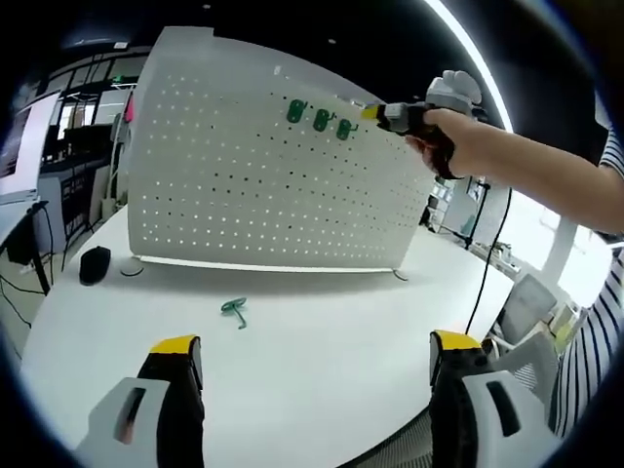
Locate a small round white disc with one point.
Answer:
[130,268]

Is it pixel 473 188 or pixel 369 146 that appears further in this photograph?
pixel 473 188

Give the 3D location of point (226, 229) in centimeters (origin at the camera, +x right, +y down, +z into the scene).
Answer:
(-15.8, -2.0, 35.3)

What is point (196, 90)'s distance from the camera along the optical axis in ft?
0.73

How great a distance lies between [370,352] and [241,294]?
23.2 centimetres

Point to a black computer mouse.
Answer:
(95, 264)

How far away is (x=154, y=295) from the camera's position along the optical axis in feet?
0.80

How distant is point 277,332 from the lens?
277 mm

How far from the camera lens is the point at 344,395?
201mm

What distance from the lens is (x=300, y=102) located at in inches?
11.88

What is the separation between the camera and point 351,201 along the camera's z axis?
0.44m

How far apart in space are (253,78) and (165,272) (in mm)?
371

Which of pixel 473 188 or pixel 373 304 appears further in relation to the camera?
pixel 473 188

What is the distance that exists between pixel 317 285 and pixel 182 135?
38.6 cm

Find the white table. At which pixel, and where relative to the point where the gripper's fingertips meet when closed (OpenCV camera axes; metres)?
[322, 322], offset (0.017, 0.086, 0.201)

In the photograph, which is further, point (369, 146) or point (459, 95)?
point (369, 146)

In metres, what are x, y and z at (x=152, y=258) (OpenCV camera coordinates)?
(-0.317, 0.036, 0.315)

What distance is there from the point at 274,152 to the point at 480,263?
1.66m

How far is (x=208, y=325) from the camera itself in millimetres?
245

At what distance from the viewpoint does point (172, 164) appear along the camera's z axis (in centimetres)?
26.2
